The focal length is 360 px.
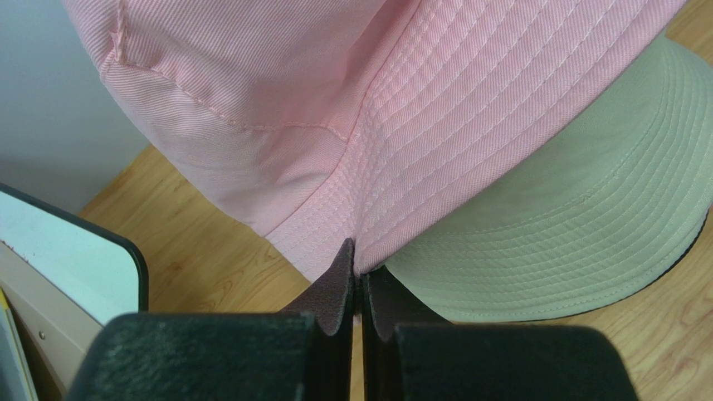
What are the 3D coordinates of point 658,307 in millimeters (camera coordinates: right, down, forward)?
(222, 77, 267)

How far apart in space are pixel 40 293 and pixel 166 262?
0.524 feet

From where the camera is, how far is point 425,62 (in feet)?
0.430

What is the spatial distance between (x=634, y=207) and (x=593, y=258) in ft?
0.104

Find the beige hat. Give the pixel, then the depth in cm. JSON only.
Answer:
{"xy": [569, 225], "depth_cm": 17.9}

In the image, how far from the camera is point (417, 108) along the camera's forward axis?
0.128 metres

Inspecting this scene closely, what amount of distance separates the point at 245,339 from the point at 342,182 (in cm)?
12.2

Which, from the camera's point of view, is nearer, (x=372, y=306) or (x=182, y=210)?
(x=372, y=306)

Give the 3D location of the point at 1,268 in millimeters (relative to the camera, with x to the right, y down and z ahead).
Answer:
(-329, 59, 328)

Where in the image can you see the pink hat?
[335, 108]

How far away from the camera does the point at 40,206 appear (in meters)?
0.314

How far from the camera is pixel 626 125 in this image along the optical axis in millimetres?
165

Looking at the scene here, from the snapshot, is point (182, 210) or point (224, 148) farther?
point (182, 210)

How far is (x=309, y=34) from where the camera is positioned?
5.03 inches

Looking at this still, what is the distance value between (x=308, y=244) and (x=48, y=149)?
21.76 inches

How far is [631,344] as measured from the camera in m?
0.264

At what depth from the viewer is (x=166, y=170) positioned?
1.790 feet

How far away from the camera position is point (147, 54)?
0.377ft

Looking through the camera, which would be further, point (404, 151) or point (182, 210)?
point (182, 210)
